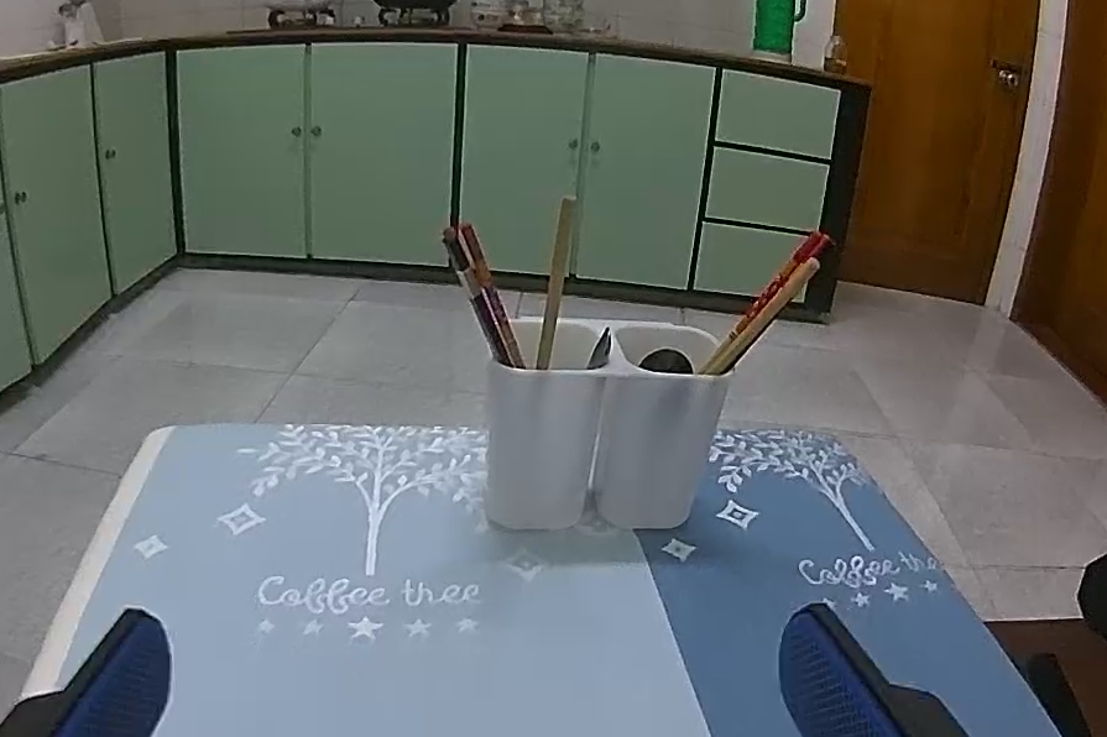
Input: how long is the utensil holder at (656, 432)
Measure in m. Roughly is fine. Tell me briefly.
Output: About 0.14 metres.
Input: For this image, determine the depth of the utensil holder at (656, 432). Measure in m. Roughly is fine. Answer in a sentence.
Output: I'd estimate 0.46 metres.
Input: What is the true 3D distance from the utensil holder at (656, 432) to the brown stool at (1075, 673), in m? Roughly is fine. Tell me briefly.
Output: 0.75 metres
